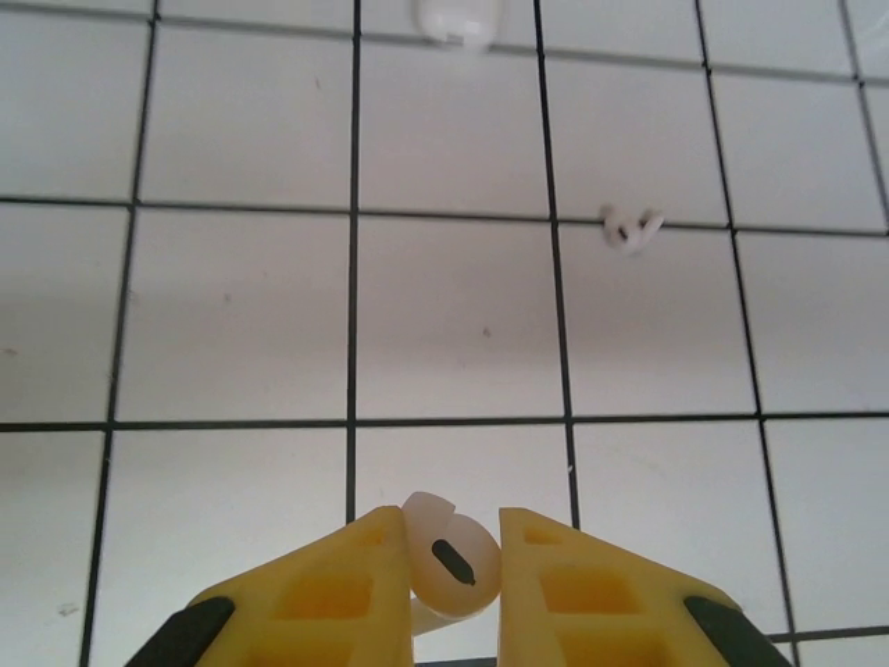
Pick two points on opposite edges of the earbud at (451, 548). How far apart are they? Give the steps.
Physical span ≈ 1.9 cm
Endpoints: (448, 501), (458, 620)
Span in the image = √((458 − 448)² + (620 − 501)²) = 119 px
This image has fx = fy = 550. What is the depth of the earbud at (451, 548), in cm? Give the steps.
Distance from the camera = focal length × physical span / span in the image = 550 × 1.9 / 119 = 8.8 cm
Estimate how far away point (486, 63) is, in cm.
29.2
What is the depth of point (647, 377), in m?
0.27
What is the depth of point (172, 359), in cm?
23.6
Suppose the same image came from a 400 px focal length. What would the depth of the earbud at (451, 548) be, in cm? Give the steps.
Distance from the camera = focal length × physical span / span in the image = 400 × 1.9 / 119 = 6.4 cm
